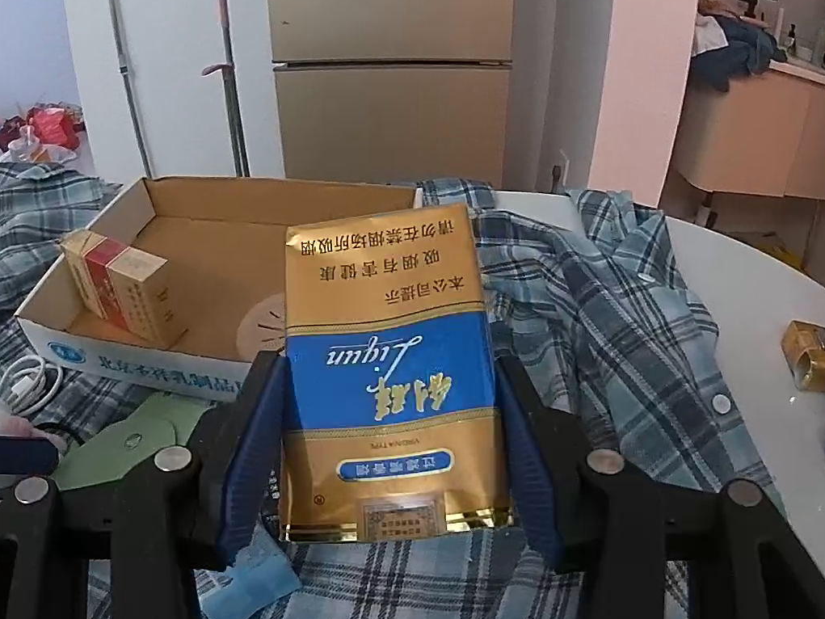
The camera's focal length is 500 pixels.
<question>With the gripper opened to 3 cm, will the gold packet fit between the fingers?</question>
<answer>Nope.</answer>
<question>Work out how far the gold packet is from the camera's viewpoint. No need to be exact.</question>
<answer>11 cm.</answer>
